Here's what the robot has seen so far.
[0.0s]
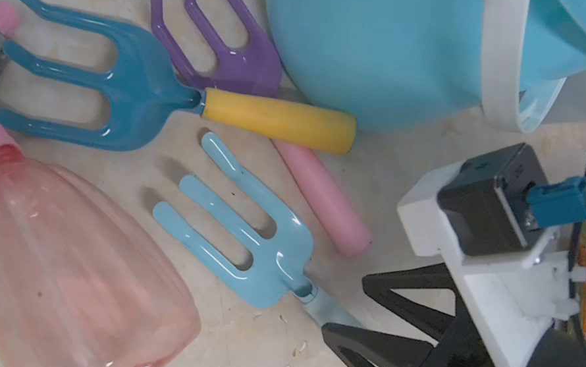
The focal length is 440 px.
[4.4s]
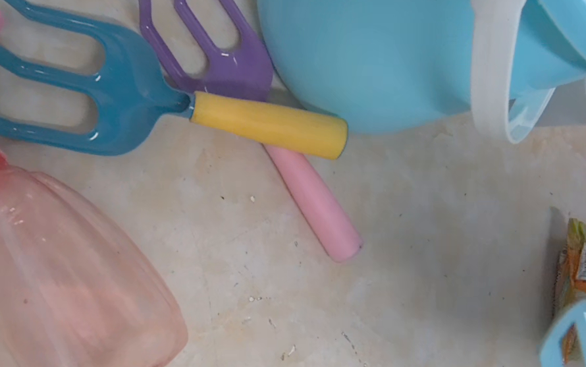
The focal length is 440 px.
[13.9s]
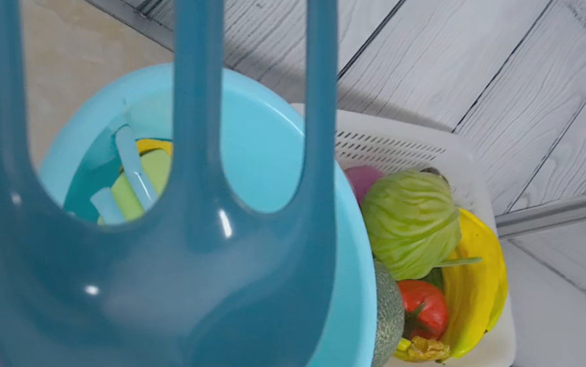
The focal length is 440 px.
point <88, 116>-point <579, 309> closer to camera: point <88, 116>
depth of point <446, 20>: 52 centimeters
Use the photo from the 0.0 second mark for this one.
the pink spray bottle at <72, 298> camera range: 16 centimeters
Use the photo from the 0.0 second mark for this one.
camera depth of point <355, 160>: 36 centimeters
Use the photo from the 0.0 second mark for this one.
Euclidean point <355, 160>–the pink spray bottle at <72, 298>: 25 centimeters
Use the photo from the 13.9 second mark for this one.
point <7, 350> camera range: 7 centimeters
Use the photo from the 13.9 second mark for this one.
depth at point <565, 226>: 78 centimeters
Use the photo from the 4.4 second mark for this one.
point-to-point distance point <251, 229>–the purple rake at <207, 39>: 12 centimeters
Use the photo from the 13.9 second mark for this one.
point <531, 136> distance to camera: 67 centimeters
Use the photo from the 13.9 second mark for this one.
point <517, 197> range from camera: 80 centimeters
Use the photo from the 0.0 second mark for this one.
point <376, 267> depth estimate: 36 centimeters
